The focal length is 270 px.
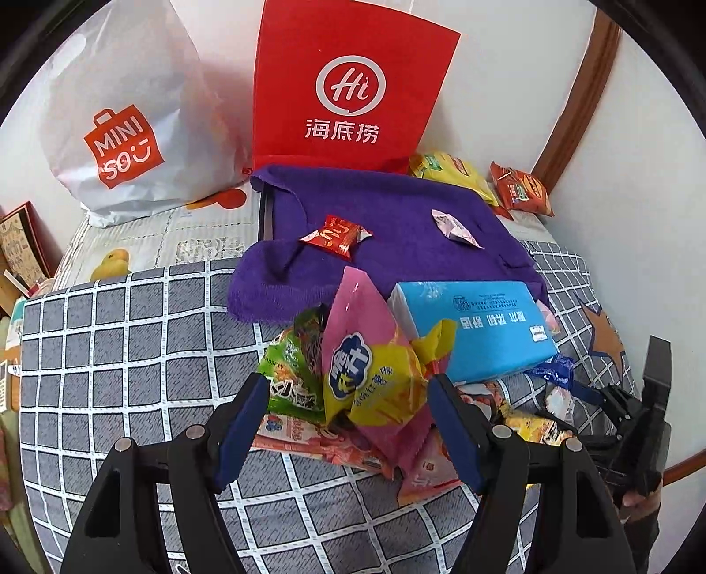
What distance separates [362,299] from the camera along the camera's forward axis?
15.1 cm

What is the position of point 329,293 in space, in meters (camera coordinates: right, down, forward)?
(-0.014, -0.010, 0.208)

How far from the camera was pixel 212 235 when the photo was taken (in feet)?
0.881

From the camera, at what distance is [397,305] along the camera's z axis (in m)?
0.203

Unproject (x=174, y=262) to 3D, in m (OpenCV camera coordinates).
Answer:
(-0.180, -0.046, 0.237)

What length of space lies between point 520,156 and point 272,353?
71.8 cm

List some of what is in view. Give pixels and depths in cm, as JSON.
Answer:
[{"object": "pink-and-yellow snack bag", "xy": [370, 370], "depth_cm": 13.4}]

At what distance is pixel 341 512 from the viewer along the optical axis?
0.148m

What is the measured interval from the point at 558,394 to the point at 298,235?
333 mm

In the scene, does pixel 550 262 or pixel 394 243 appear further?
pixel 550 262

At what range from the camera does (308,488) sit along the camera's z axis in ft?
0.512

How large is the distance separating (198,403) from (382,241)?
9.87 inches

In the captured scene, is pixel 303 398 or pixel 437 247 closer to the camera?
pixel 303 398

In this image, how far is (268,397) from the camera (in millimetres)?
102

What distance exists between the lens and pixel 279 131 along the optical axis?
277 mm

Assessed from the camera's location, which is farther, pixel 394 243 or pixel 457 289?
pixel 394 243

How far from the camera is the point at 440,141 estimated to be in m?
0.451

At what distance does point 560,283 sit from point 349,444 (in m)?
0.434
